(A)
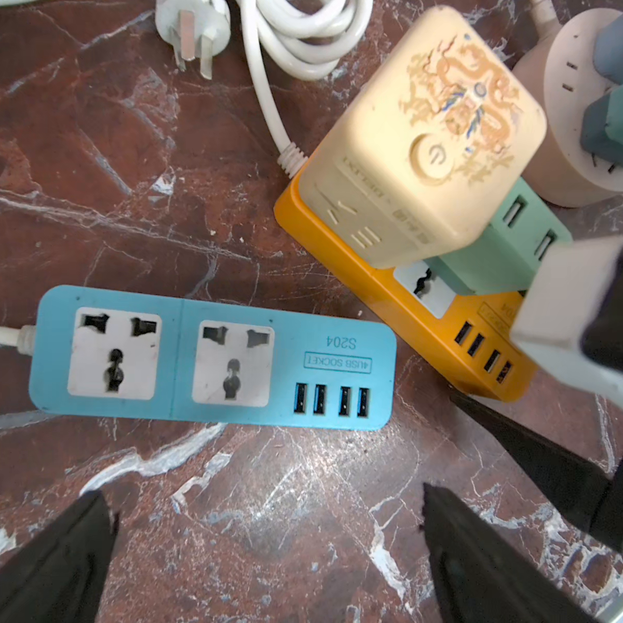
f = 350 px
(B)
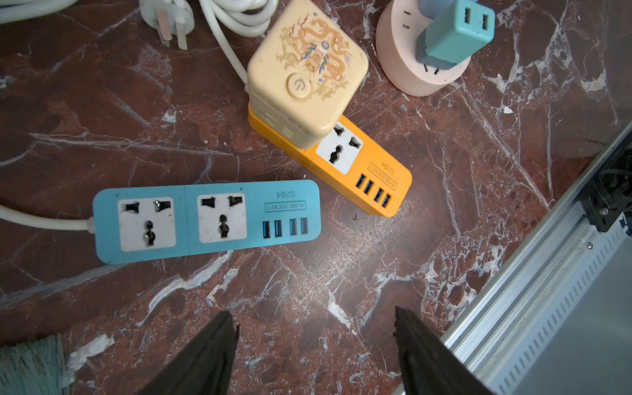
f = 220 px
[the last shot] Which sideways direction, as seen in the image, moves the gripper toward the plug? Left
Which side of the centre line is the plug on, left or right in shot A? Left
